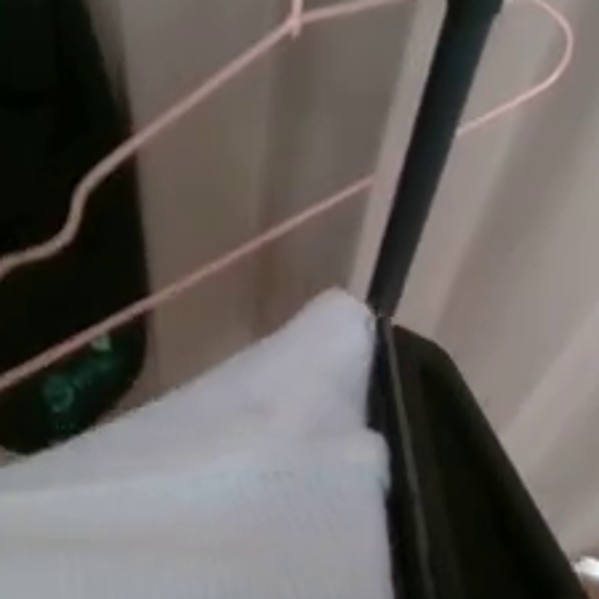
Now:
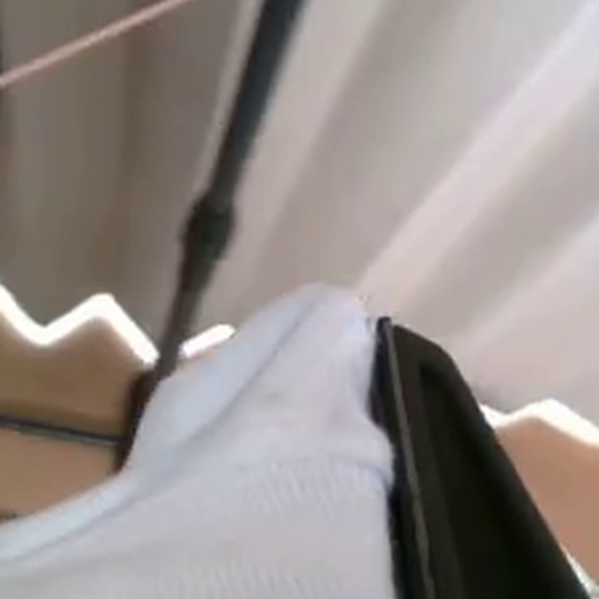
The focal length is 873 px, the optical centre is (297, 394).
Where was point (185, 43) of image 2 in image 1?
[310, 256]
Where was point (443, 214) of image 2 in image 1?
[563, 385]
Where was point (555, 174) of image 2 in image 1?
out of view
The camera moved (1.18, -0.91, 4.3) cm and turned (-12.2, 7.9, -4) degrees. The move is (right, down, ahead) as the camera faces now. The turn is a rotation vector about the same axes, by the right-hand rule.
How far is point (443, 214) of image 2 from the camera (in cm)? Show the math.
In image 1: (563, 385)
Lens distortion: small
With the camera's turn undone = (563, 385) rotated by (12.2, -7.9, 4) degrees = (447, 214)
Parallax in x = 447 - 443 = 4 px, too small to triangulate
Depth by eye ≈ 93.5 cm
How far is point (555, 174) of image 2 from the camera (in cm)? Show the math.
In image 1: out of view, so can't triangulate
Depth by eye ≈ 85.7 cm
